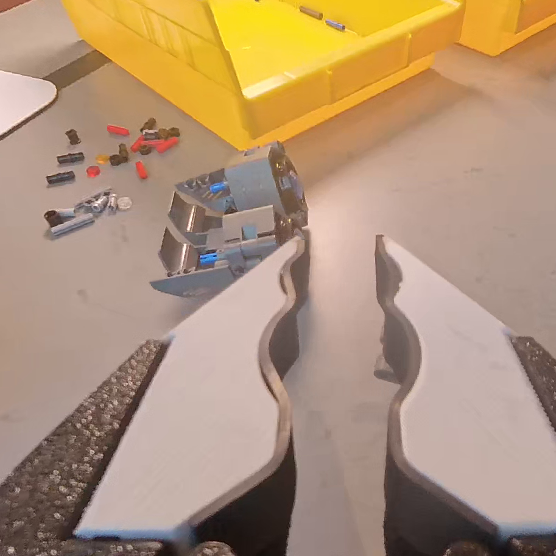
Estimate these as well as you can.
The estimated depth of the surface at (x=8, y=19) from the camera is 54.0 cm.
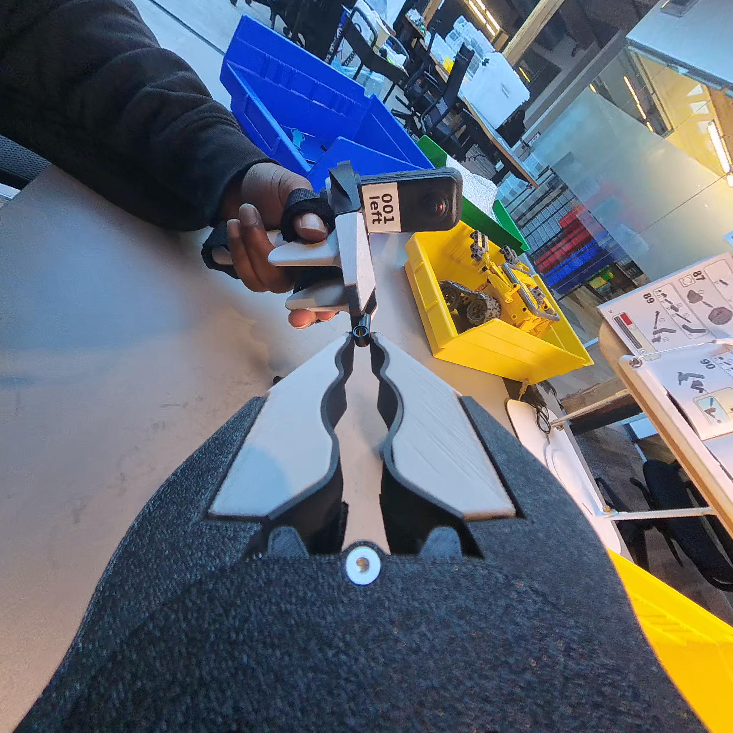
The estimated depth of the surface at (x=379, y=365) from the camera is 12.6 cm.
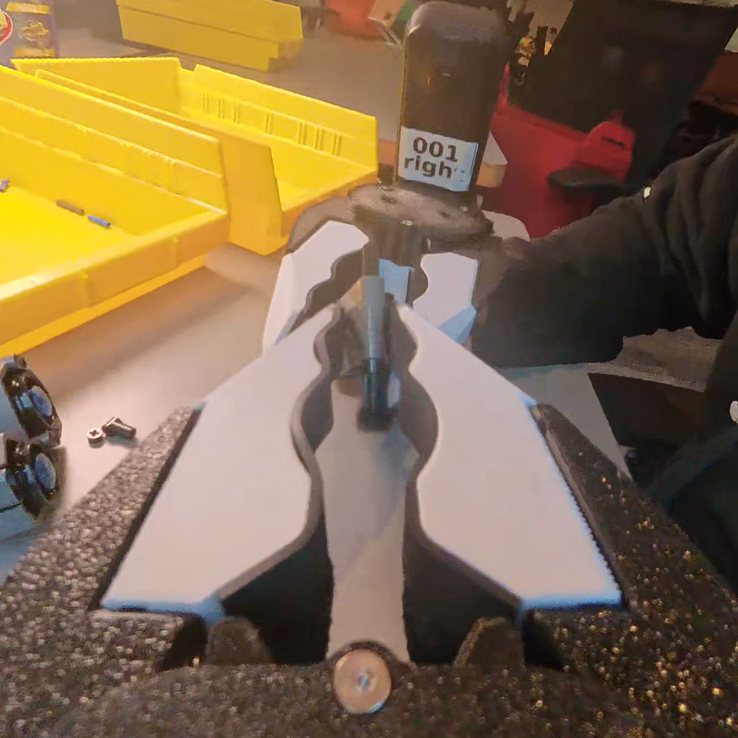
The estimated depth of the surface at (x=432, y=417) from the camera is 9.6 cm.
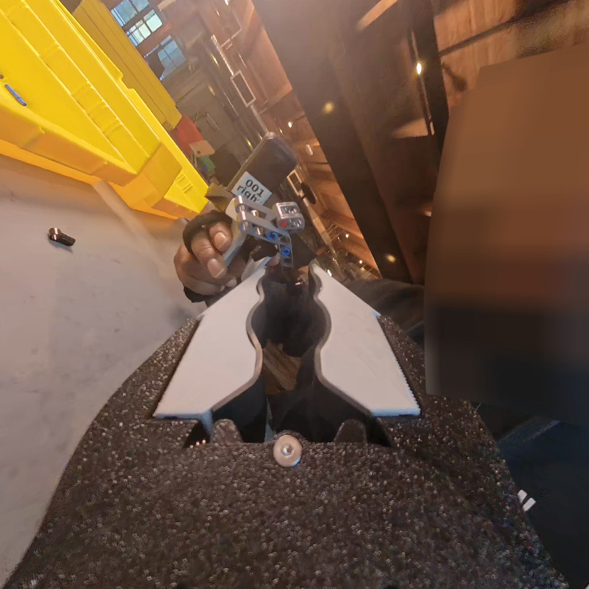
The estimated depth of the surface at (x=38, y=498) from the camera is 9.8 cm.
